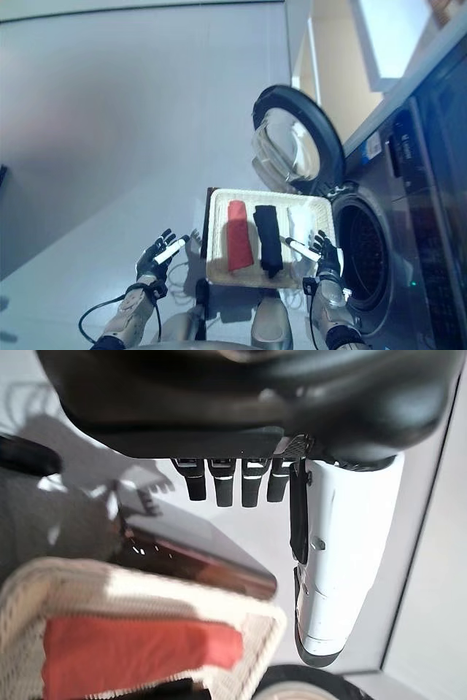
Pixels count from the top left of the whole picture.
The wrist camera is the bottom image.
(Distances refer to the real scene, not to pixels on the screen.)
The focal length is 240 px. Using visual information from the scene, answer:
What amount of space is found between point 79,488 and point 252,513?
1.668 ft

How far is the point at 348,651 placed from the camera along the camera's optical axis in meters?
1.283

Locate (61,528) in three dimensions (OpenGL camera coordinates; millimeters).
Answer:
(-409, -16, -539)

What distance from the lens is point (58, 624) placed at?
0.754 ft

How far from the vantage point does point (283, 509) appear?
0.912 meters

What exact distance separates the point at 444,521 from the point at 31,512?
190.3 centimetres

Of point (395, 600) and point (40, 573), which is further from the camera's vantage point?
point (395, 600)

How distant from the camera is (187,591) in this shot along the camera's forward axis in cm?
25.7

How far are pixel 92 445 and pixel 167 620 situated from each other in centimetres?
47.6

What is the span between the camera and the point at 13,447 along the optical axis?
0.477 metres

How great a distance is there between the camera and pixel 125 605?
0.259 m

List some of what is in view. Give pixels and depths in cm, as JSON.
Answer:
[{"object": "low dark brown box", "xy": [204, 561], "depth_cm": 34.2}]

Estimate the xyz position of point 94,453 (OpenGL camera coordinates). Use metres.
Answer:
(-0.344, 0.160, -0.558)

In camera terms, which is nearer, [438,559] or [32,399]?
[32,399]

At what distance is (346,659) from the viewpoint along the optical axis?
4.218 feet

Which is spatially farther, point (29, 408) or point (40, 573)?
point (29, 408)

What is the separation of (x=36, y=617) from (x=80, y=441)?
455mm

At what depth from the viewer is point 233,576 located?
372 millimetres
